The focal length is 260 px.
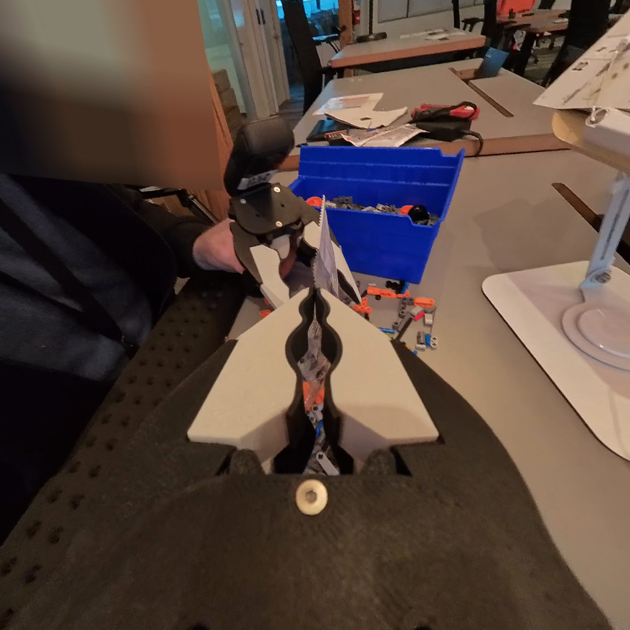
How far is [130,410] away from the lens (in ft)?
0.870

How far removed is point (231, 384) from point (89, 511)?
0.244 m

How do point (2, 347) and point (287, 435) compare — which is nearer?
point (287, 435)

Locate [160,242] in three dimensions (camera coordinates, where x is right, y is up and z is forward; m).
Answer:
(-0.186, 0.086, 0.317)

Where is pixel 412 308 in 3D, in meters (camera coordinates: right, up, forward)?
(0.120, 0.008, 0.324)

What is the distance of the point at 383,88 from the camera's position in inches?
44.23

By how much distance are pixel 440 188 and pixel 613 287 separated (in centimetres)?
25.6

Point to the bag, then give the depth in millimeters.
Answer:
[325,259], 161 millimeters

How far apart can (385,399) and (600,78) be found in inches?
14.17

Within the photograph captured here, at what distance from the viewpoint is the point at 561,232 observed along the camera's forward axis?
39.5cm

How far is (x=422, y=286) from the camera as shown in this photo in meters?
0.358

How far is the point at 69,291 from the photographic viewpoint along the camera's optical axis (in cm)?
25.7

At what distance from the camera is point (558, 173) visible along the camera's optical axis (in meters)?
0.513

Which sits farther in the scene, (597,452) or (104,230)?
(104,230)

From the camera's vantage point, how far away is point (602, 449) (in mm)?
211

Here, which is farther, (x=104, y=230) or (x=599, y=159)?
(x=104, y=230)

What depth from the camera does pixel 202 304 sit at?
0.354 metres
